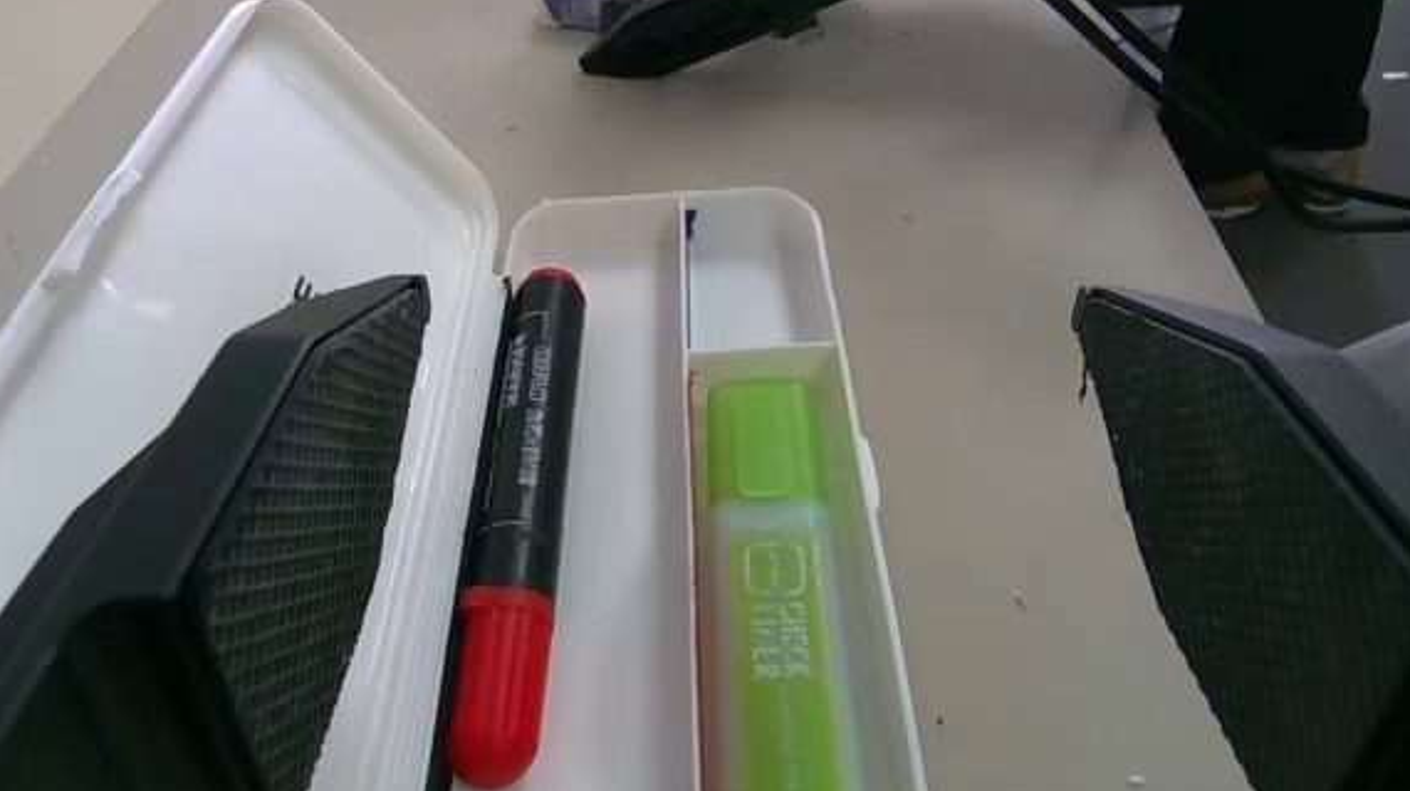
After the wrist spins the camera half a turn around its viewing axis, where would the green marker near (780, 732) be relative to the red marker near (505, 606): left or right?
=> left
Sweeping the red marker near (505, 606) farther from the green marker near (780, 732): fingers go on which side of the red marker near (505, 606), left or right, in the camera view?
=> right
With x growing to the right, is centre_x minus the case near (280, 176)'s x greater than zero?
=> yes
